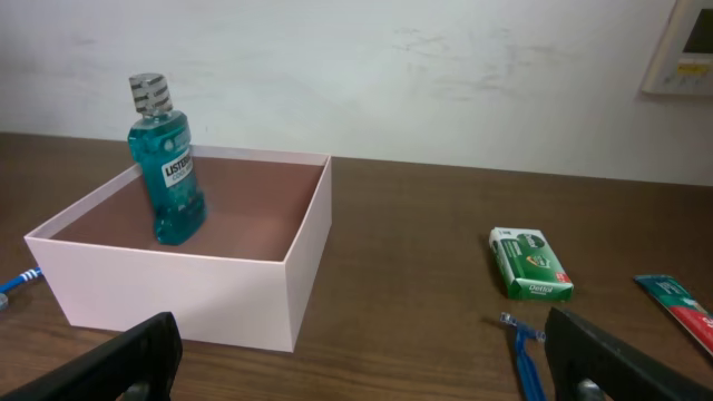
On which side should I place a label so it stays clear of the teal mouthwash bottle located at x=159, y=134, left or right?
right
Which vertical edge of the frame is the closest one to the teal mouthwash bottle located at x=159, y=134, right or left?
left
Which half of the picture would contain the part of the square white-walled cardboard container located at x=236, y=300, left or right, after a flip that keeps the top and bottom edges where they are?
right
